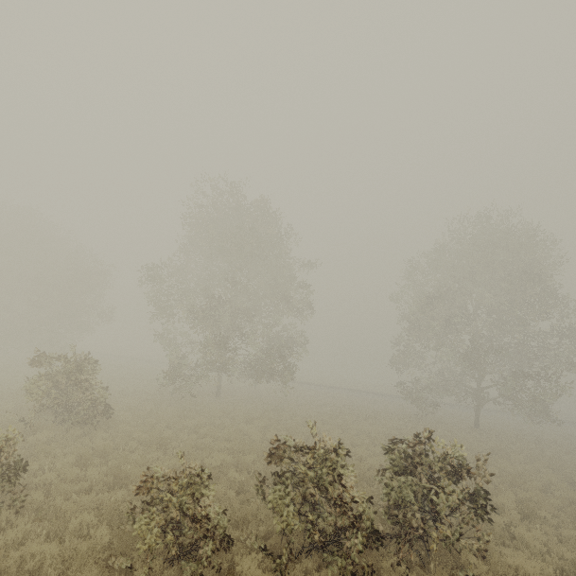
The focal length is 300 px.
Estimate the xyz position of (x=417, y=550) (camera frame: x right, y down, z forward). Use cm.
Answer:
(329, 670, 783)

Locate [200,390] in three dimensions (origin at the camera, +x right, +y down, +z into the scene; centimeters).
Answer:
(-798, 925, 2739)

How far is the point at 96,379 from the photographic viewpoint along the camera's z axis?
44.4 feet

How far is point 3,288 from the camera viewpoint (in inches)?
1288

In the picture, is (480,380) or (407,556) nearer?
(407,556)

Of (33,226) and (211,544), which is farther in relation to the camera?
(33,226)

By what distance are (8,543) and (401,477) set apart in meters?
8.49

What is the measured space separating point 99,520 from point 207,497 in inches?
117

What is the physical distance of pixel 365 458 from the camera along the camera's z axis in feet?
47.6

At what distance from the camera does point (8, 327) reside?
29.0m

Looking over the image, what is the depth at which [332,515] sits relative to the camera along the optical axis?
6.75 metres

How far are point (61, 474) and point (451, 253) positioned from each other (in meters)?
30.0

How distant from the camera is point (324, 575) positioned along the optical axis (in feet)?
21.7

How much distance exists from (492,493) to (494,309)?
15.9 m

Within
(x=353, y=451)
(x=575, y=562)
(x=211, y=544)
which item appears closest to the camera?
(x=211, y=544)

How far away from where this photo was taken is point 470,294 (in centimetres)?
2428

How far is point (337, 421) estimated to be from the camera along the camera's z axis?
857 inches

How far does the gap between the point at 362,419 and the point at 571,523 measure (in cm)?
1421

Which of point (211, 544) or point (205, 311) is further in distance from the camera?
point (205, 311)

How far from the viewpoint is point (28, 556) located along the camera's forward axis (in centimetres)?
561

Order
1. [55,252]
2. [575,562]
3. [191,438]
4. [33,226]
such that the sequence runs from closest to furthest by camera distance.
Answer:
[575,562], [191,438], [55,252], [33,226]

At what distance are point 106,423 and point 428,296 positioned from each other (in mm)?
22389
